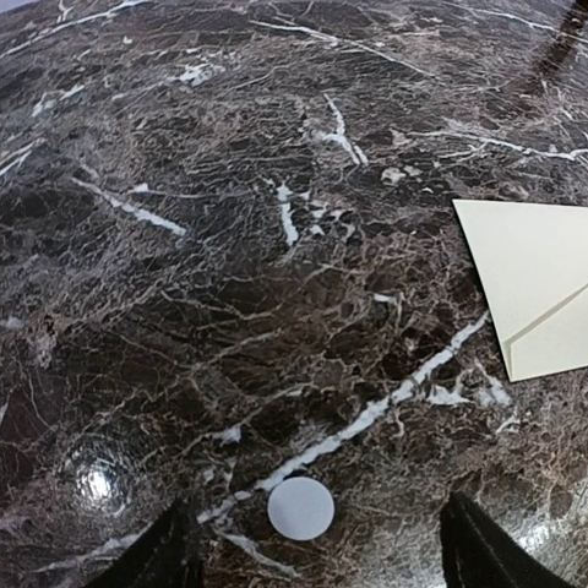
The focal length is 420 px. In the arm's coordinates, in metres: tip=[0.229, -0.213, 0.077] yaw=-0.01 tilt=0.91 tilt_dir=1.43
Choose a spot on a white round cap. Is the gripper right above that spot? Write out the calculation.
White round cap: pixel (301, 507)
Spot straight below the gripper: (294, 511)
Error right in the picture ≈ 0.003 m
Error up in the picture ≈ 0.001 m
Picture right, in the arm's axes = (cos(yaw), sin(yaw)) = (cos(-0.01), sin(-0.01)) = (1.000, -0.010)
Picture up, in the arm's axes = (-sin(yaw), cos(yaw)) = (0.010, 1.000)
Move = error right * picture right + error up * picture up = 0.003 * (1.000, -0.010) + 0.001 * (0.010, 1.000) = (0.003, 0.001) m
New position = tip + move = (0.229, -0.213) + (0.003, 0.001) = (0.232, -0.212) m
Length of the move = sqrt(0.003^2 + 0.001^2) = 0.003 m
Lined up (within 0.02 m)? 0.003 < 0.02, so yes
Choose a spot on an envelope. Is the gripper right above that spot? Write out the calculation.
Envelope: pixel (587, 287)
Spot straight below the gripper: (294, 511)
Error right in the picture ≈ 0.177 m
Error up in the picture ≈ 0.110 m
Picture right, in the arm's axes = (cos(yaw), sin(yaw)) = (cos(-0.01), sin(-0.01)) = (1.000, -0.010)
Picture up, in the arm's axes = (-sin(yaw), cos(yaw)) = (0.010, 1.000)
Move = error right * picture right + error up * picture up = 0.177 * (1.000, -0.010) + 0.110 * (0.010, 1.000) = (0.178, 0.108) m
New position = tip + move = (0.229, -0.213) + (0.178, 0.108) = (0.407, -0.105) m
Length of the move = sqrt(0.178^2 + 0.108^2) = 0.208 m
Lined up (within 0.02 m)? 0.208 >= 0.02, so no
